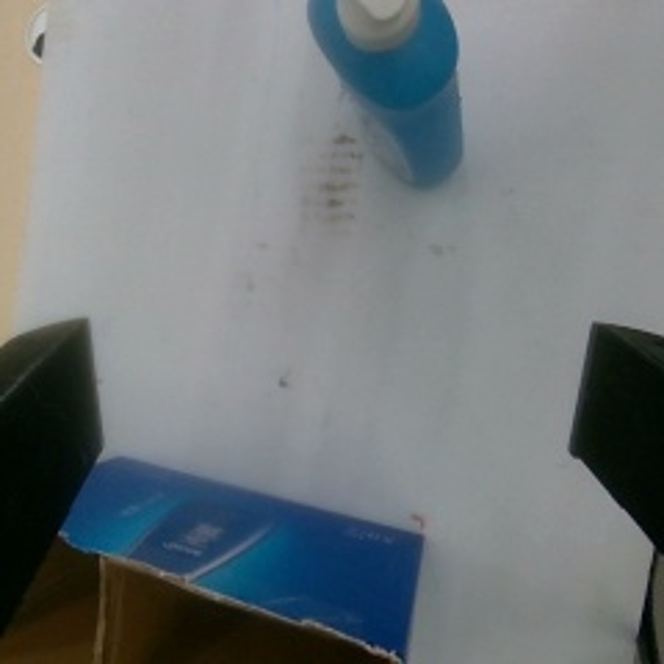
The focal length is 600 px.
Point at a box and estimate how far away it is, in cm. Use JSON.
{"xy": [253, 579], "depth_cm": 30.8}
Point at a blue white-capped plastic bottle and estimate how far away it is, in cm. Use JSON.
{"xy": [388, 42], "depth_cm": 23.7}
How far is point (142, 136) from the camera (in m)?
0.475
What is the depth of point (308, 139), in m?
0.437
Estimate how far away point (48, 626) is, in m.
0.393
